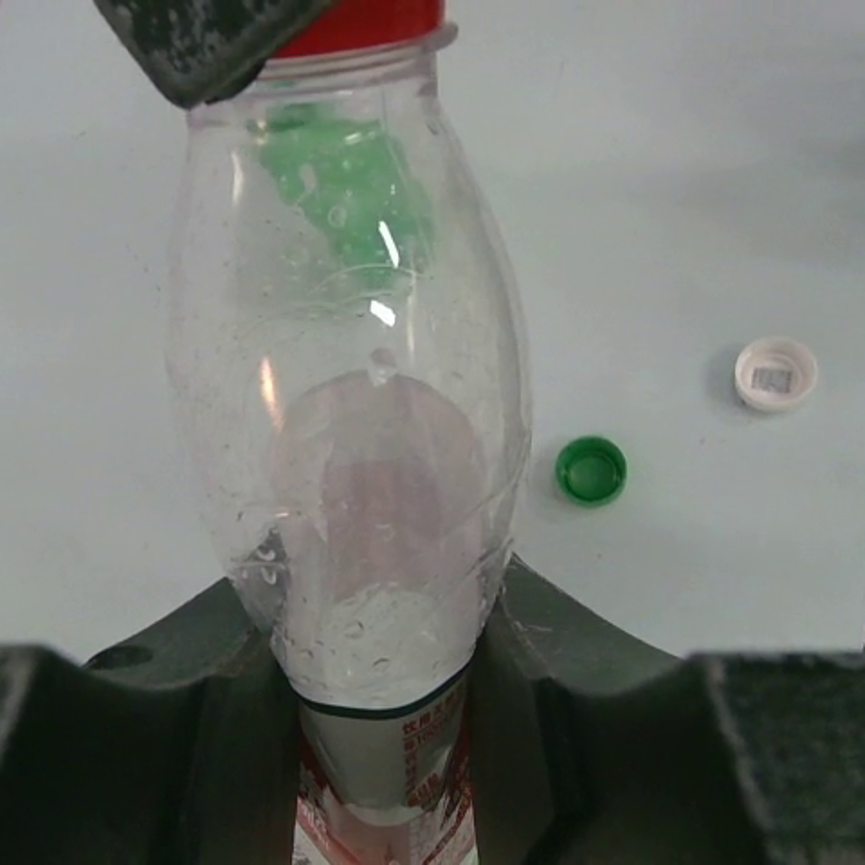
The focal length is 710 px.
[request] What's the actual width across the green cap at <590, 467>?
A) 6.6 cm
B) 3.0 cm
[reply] B) 3.0 cm
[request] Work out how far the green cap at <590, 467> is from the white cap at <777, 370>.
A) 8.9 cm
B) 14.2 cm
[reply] A) 8.9 cm
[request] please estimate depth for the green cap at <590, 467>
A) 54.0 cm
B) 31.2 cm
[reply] B) 31.2 cm
